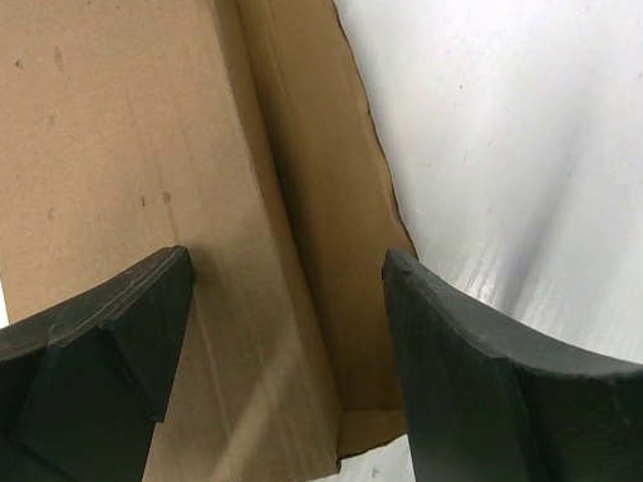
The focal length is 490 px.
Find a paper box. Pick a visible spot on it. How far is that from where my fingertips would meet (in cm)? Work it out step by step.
Where the fingertips would meet: pixel (285, 255), depth ≈ 15.0 cm
Paper box: pixel (133, 147), depth ≈ 15.7 cm
Forward = object depth − fingertip depth = 15.7 − 15.0 = 0.7 cm
Right of the fingertips ≈ -4.9 cm
Down from the fingertips ≈ -3.4 cm
Straight-line distance = √(forward² + right² + down²) = √(0.7² + (-4.9)² + (-3.4)²) = 6.0 cm
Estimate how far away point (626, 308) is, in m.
0.179
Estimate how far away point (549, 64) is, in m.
0.193
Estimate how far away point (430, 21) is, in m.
0.202
